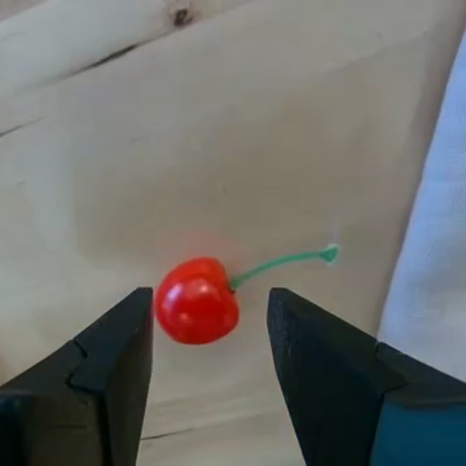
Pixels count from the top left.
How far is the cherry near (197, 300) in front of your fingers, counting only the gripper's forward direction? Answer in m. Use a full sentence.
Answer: The remaining forward travel before the fingers are even with the cherry near (197, 300) is 0.012m.
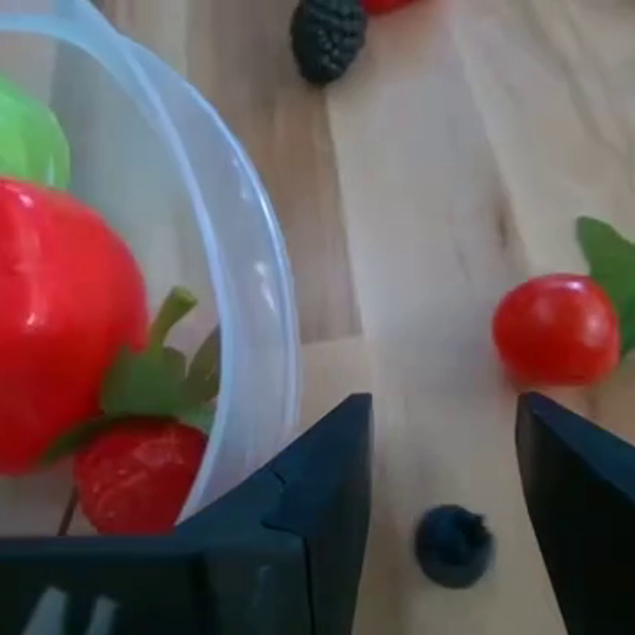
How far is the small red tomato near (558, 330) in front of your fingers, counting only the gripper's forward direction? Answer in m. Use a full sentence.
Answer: The remaining forward travel before the fingers are even with the small red tomato near (558, 330) is 0.011m.
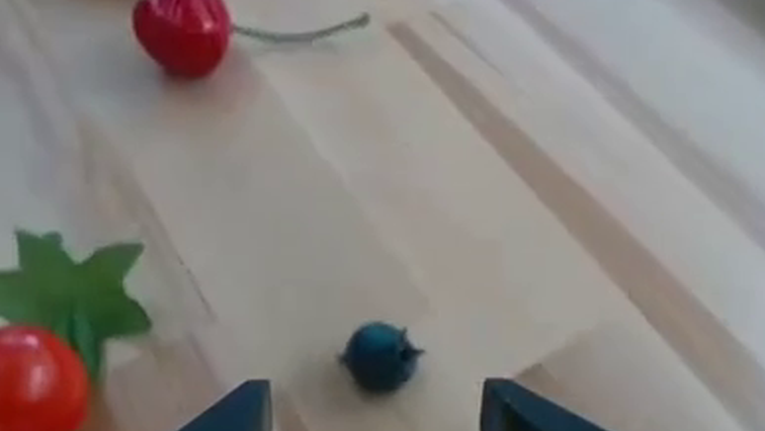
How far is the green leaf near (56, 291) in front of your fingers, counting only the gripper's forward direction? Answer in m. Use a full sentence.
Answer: The remaining forward travel before the fingers are even with the green leaf near (56, 291) is 0.034m.
